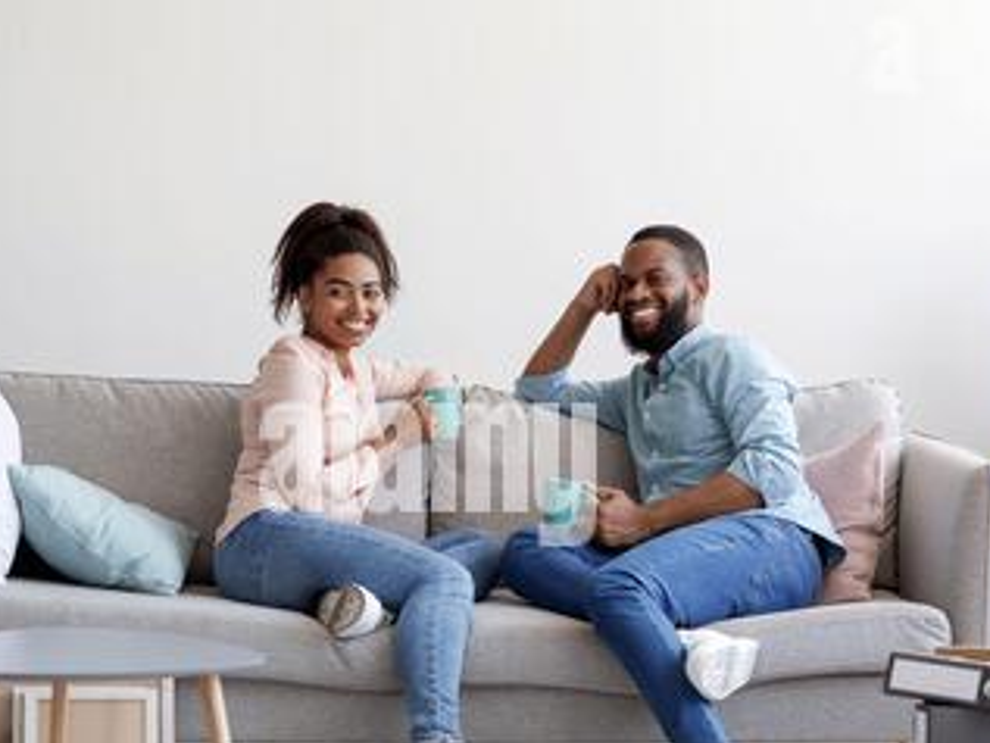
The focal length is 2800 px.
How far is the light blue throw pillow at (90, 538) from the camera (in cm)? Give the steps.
Opposite edges: (8, 473), (193, 554)
Real span ≈ 35.4 cm
Apparent span = √((193 - 8)² + (554 - 473)²) = 202 px
Distance = focal length × real span / apparent span = 2800 × 35.4 / 202 = 490.7 cm
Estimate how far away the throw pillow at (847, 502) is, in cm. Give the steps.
Opposite edges: (845, 444), (856, 602)
Real span ≈ 28.8 cm
Apparent span = √((856 - 845)² + (602 - 444)²) = 158 px
Distance = focal length × real span / apparent span = 2800 × 28.8 / 158 = 510.4 cm
